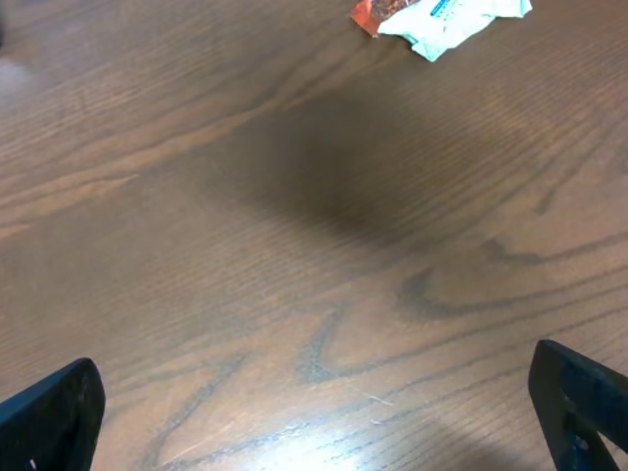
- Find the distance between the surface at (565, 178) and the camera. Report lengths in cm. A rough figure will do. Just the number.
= 35
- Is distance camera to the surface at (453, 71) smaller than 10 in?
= no
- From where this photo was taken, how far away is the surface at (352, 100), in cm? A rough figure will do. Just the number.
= 38
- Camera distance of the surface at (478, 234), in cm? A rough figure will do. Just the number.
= 34
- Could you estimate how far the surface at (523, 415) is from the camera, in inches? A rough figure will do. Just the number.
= 12
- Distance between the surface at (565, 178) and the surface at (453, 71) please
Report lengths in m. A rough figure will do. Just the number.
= 0.13
